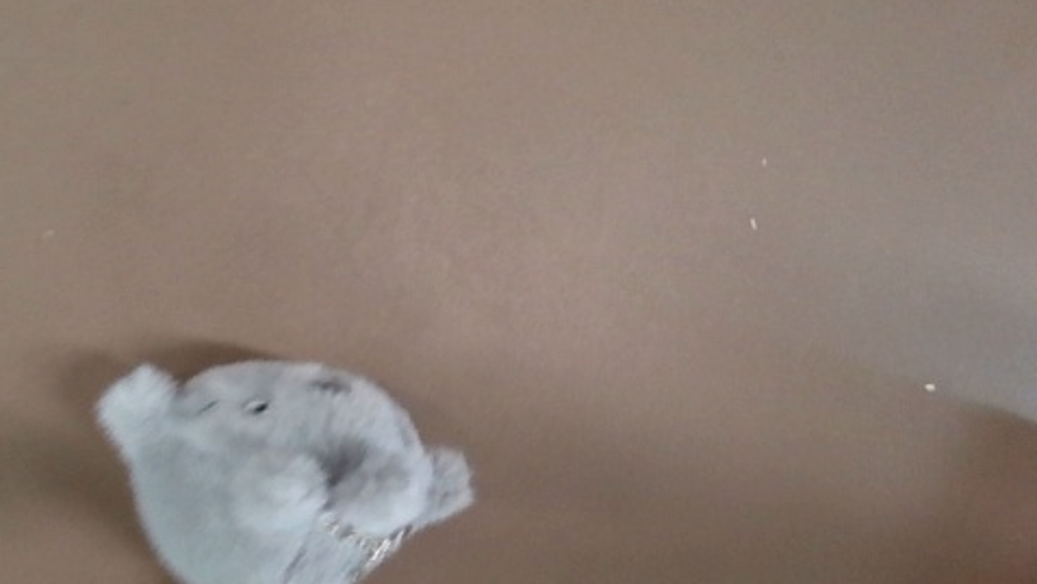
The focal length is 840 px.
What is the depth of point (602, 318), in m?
0.323
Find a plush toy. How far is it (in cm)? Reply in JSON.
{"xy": [285, 474], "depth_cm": 22.6}
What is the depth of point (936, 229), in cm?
36.7
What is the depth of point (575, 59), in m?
0.301
